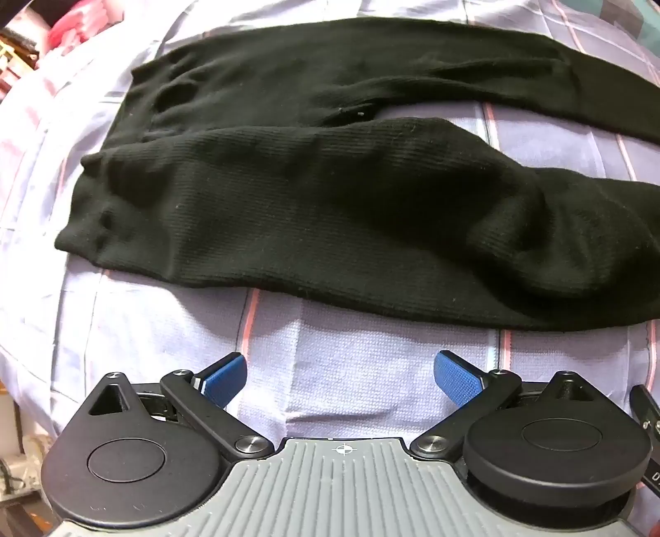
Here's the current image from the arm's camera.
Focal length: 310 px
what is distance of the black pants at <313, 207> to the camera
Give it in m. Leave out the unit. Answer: 0.200
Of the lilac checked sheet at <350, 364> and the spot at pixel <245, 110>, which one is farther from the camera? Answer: spot at pixel <245, 110>
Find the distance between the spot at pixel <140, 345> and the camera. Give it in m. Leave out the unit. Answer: 0.202
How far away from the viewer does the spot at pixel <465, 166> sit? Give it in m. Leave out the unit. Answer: 0.166
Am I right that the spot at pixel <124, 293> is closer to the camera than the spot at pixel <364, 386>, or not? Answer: no
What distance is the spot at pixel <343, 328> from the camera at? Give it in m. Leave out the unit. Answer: 0.191
